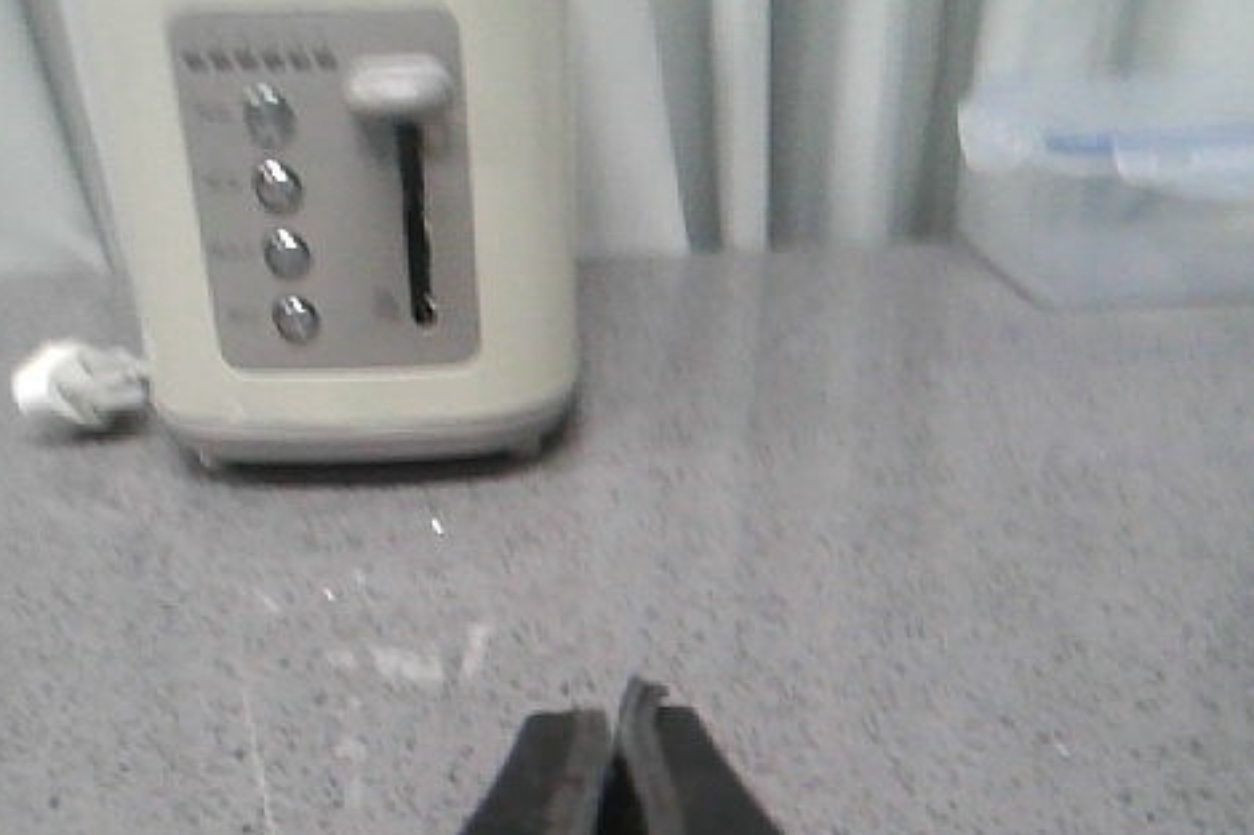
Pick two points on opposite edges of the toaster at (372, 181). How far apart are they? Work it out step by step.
Physical span ~ 14.4 cm
Endpoints: (109, 189), (570, 176)
Span in pixels = sqrt((570 - 109)**2 + (189 - 176)**2) = 461 px
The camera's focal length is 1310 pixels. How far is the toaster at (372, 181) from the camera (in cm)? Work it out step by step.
Depth = focal length * physical span / span in pixels = 1310 * 14.4 / 461 = 40.9 cm
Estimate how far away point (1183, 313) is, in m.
0.59
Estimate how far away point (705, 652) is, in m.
0.36
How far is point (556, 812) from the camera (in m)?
0.10
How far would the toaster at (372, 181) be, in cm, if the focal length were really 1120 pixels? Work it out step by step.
Depth = focal length * physical span / span in pixels = 1120 * 14.4 / 461 = 35.0 cm
